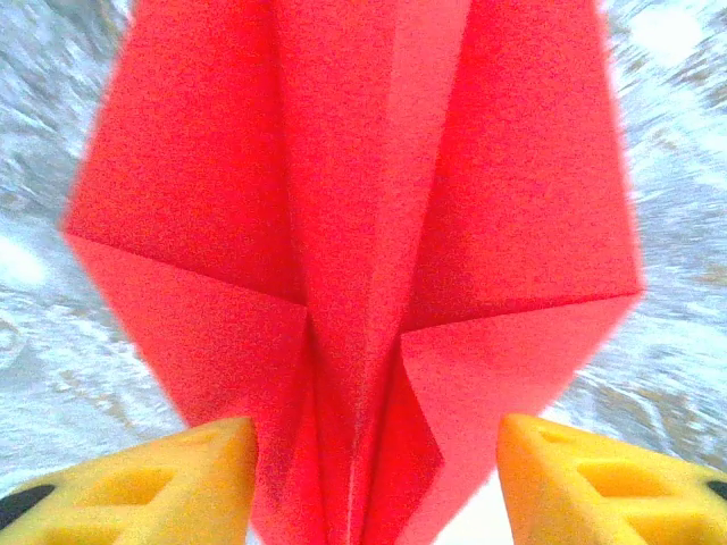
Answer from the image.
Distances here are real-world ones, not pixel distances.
1. Between point (80, 399) and point (626, 380), how far is it?
0.154 m
2. From this vantage point, how far off is point (15, 268)?
0.120 m
3. Has point (153, 321) got more than 0.2 m of space between it and the camera? Yes or no?
No
